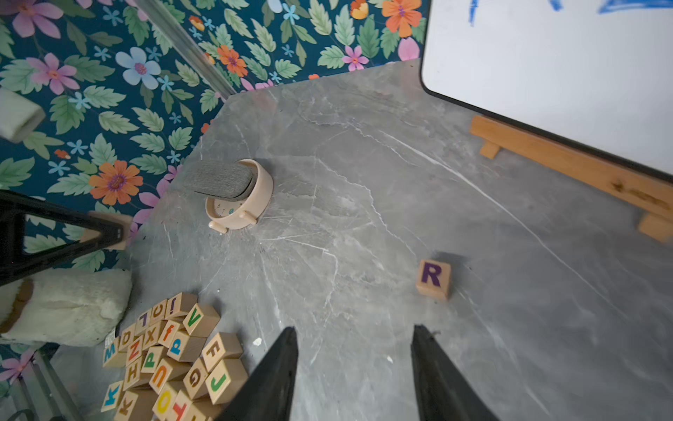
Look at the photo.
If only the right half of the picture were kept, would the part of the wooden stand at (608,176) be cropped out?

no

If the wooden block at (433,281) is the target, is a rightward correction in the camera view the wrong move?

no

